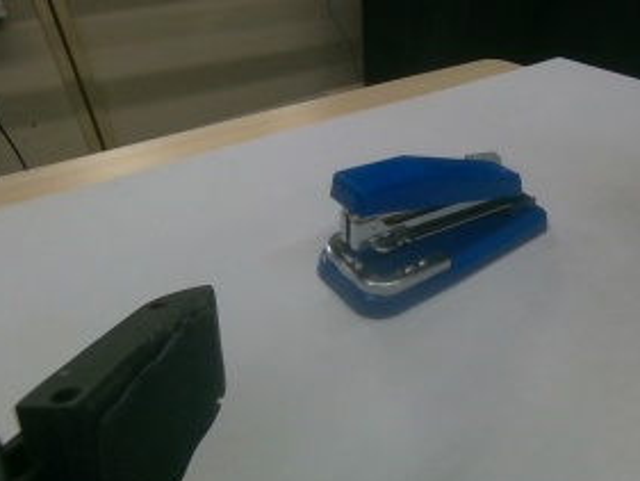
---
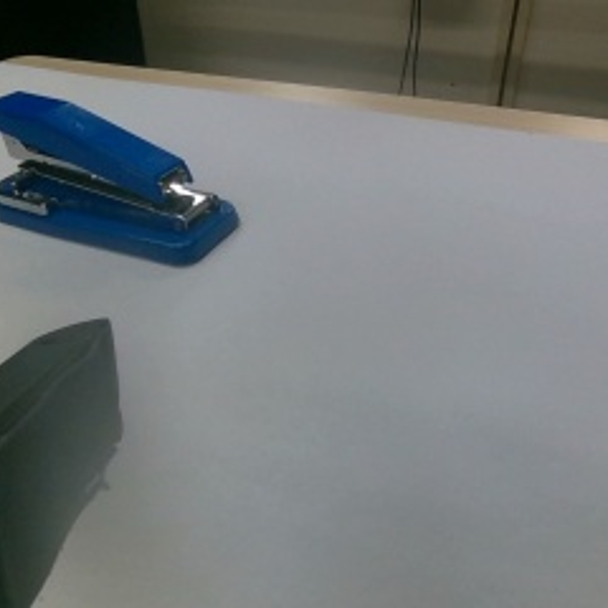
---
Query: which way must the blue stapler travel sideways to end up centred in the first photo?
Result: left
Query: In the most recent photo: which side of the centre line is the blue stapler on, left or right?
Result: left
